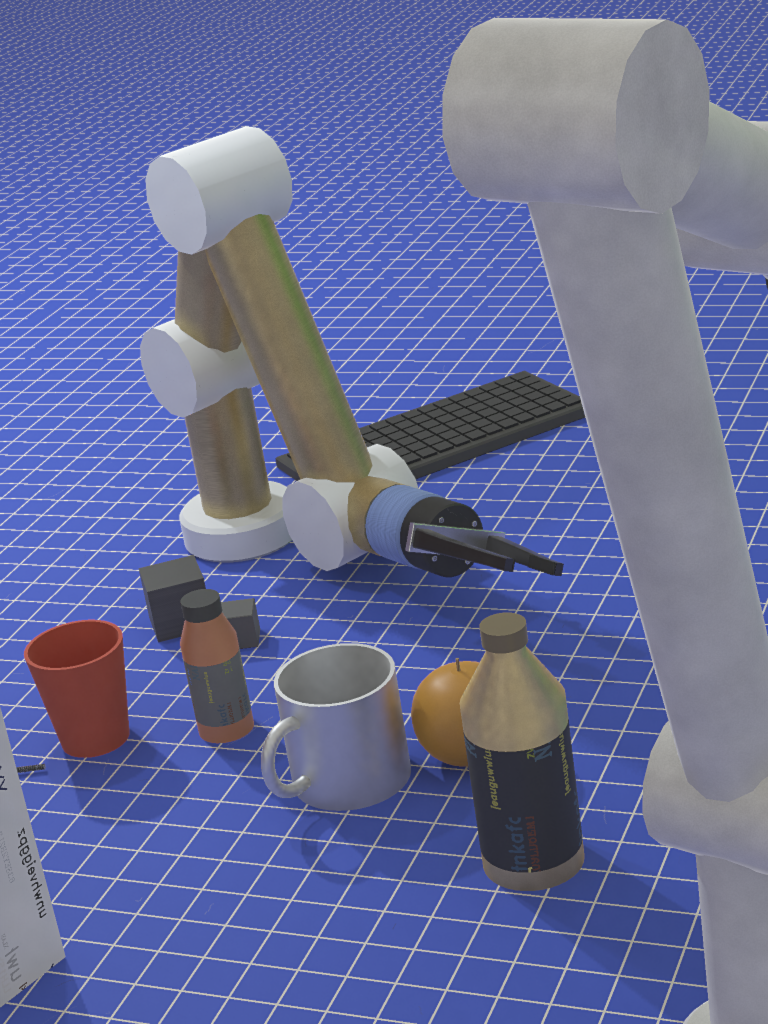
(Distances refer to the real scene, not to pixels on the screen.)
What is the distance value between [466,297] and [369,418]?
0.358m

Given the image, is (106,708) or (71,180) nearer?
(106,708)

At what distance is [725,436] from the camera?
6.257 feet

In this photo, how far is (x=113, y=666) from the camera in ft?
4.951

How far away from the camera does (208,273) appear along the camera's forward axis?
1.680 metres

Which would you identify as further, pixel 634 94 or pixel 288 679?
pixel 288 679

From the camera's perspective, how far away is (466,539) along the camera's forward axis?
1.619 metres

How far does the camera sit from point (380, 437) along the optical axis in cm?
198.4

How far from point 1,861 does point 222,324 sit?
615mm

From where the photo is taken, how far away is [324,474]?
1706 mm

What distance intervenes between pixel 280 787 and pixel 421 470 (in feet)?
1.908

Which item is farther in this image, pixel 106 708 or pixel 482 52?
pixel 106 708

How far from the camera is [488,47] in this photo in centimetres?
78.3

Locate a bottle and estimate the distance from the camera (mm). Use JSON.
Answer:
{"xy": [214, 669], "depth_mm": 1499}

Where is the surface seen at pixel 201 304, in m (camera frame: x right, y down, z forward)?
(-0.158, -0.179, 1.703)

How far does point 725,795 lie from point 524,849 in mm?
321

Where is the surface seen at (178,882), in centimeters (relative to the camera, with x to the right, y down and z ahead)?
(-14.3, 25.7, 136.8)

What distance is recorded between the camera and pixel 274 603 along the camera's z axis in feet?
5.660
